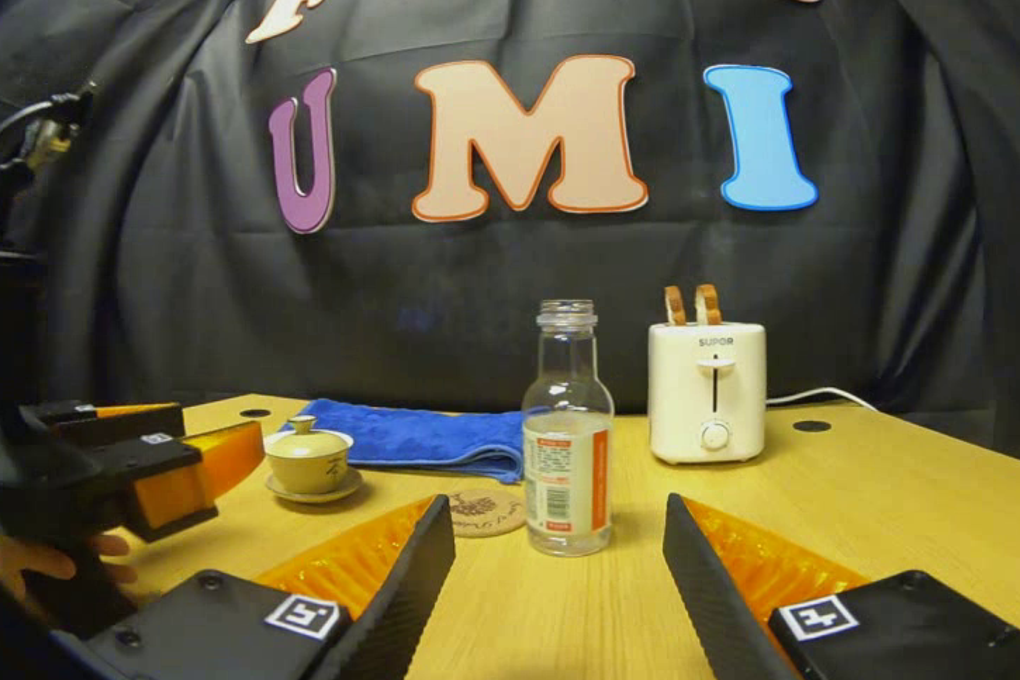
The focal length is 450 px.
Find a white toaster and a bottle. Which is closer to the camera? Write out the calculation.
White toaster: pixel (706, 359), depth: about 44.7 cm
Bottle: pixel (569, 408), depth: about 28.2 cm
Comparison: 28.2 < 44.7
Closer: bottle
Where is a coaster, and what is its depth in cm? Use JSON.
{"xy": [487, 511], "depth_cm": 35.6}
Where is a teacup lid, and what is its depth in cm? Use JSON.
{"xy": [300, 444], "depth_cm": 33.2}
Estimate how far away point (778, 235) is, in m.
0.65
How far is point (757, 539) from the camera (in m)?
0.11
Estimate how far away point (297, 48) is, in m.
0.68
